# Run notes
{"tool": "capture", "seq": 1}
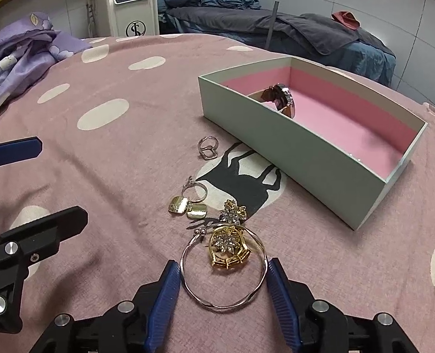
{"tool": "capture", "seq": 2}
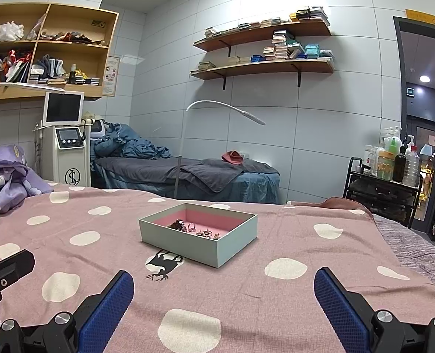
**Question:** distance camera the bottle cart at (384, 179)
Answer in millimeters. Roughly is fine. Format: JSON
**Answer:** {"result_mm": 769}

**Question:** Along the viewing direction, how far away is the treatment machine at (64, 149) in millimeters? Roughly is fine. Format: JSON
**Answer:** {"result_mm": 1342}

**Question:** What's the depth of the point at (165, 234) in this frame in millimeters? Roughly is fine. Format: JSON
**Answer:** {"result_mm": 401}

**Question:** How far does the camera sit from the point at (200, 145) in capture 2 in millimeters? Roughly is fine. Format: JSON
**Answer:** {"result_mm": 2135}

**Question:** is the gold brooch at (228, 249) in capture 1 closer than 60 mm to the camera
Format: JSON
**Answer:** {"result": false}

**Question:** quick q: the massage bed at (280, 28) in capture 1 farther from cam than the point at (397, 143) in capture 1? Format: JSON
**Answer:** {"result": true}

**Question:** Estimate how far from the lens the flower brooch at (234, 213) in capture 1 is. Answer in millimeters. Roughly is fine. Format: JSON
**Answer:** {"result_mm": 146}

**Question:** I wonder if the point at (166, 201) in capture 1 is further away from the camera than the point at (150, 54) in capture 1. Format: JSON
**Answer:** {"result": false}

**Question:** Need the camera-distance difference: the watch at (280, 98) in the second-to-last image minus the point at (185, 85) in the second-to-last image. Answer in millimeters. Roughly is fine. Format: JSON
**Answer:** {"result_mm": -76}

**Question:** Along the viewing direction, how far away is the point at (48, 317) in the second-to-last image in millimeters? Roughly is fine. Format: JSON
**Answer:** {"result_mm": 89}

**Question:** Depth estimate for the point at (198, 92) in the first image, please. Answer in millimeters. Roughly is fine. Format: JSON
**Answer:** {"result_mm": 281}

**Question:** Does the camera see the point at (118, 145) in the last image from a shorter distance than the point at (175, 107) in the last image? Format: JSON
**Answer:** {"result": true}

